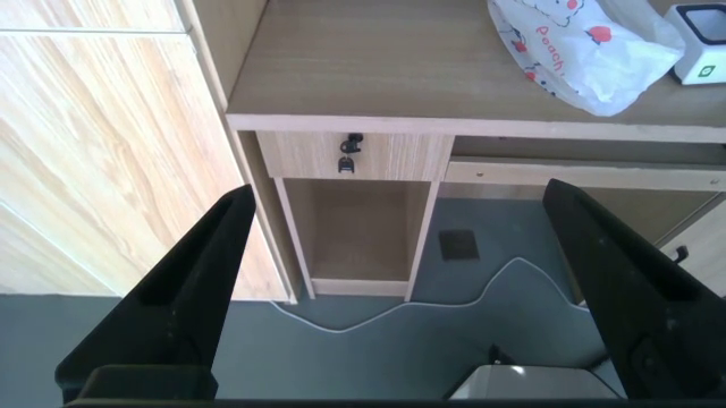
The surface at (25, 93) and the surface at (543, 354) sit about 123.4 centimeters from each other.
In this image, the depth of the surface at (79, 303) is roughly 110.7 centimeters.
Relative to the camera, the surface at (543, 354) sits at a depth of 102.9 centimeters.
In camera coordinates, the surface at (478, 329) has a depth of 107.0 centimeters.
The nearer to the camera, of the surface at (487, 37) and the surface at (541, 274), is the surface at (487, 37).
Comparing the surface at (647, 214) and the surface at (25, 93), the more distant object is the surface at (647, 214).
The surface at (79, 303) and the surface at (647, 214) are 155.2 centimeters apart.
